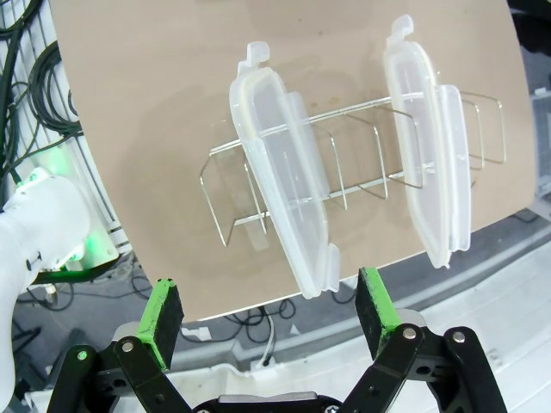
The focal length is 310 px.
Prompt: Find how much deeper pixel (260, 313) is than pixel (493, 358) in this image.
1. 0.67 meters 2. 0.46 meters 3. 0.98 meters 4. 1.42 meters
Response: 2

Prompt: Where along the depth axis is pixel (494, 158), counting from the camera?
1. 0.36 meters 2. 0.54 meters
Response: 1

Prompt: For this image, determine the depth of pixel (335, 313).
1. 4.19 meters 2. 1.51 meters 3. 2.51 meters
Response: 2

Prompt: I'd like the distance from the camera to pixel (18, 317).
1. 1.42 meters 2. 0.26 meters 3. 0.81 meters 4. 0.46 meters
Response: 1

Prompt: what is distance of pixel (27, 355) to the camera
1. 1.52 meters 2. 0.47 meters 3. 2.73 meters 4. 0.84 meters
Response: 1

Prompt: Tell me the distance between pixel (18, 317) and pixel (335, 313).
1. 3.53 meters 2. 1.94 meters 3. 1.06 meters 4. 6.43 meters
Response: 2

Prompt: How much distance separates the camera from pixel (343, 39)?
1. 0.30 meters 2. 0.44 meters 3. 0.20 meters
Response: 1

